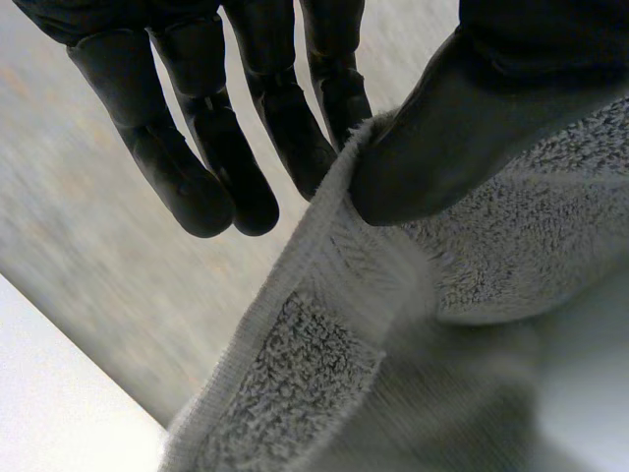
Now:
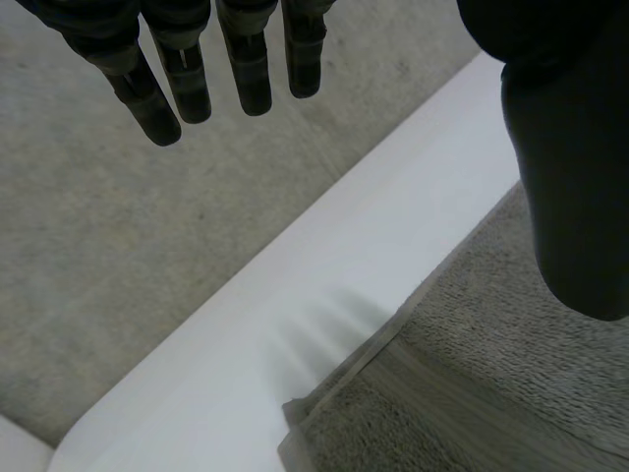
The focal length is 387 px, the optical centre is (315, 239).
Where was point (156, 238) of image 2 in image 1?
[244, 269]
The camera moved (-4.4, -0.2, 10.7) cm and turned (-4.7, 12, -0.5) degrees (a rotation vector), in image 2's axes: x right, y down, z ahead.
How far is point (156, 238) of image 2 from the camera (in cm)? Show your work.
Match in image 1: (244, 269)
Lens distortion: small
Corrected for the turn = (244, 269) rotated by (4.7, -12, 0.5) degrees = (156, 237)
Parallax in y = 237 − 238 = -1 px, too small to triangulate
Depth ≈ 53.9 cm
